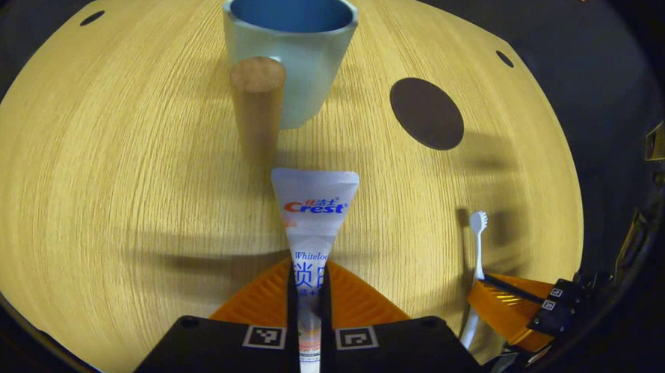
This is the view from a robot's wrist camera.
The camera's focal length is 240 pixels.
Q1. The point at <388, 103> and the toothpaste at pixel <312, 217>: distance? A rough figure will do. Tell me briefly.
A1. The distance is about 16 centimeters.

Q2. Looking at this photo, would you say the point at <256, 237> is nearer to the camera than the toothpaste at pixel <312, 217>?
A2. No.

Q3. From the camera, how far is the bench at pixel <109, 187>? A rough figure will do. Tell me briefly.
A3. 13 centimeters, roughly.

